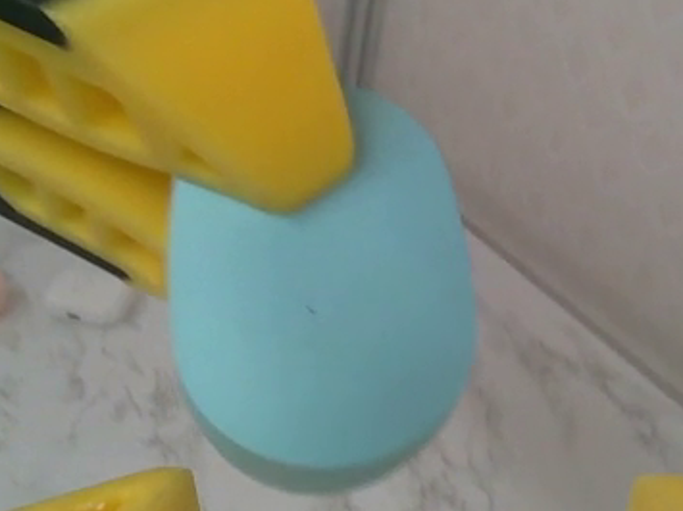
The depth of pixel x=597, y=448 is 0.515 metres.
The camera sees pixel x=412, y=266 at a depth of 0.098 metres.
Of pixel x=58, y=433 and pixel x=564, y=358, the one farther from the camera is pixel x=564, y=358.
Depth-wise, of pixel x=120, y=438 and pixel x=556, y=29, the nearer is pixel x=120, y=438.
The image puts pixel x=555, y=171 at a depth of 0.664 metres.
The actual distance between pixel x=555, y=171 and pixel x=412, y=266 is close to 0.600 metres.
